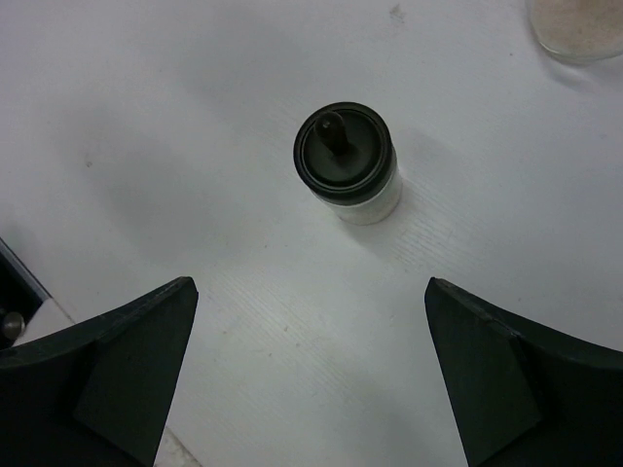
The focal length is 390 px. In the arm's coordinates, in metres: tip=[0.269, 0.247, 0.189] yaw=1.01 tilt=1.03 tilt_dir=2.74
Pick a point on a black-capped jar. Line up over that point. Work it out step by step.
Black-capped jar: pixel (345, 155)
Going straight down, the gripper lands at: (368, 288)
Offset right in the picture ≈ 0.003 m
Offset up in the picture ≈ 0.078 m
Picture right, in the arm's axes = (cos(yaw), sin(yaw)) = (cos(1.01), sin(1.01)) = (0.532, 0.847)
Picture up, in the arm's axes = (-sin(yaw), cos(yaw)) = (-0.847, 0.532)
Move = offset right × picture right + offset up × picture up = 0.003 × (0.532, 0.847) + 0.078 × (-0.847, 0.532) = (-0.064, 0.044) m
New position = tip + move = (0.269, 0.247) + (-0.064, 0.044) = (0.205, 0.291) m
Length of the move = √((-0.064)² + 0.044²) = 0.078 m
Already lined up (within 0.02 m)? 0.078 ≥ 0.02, so no
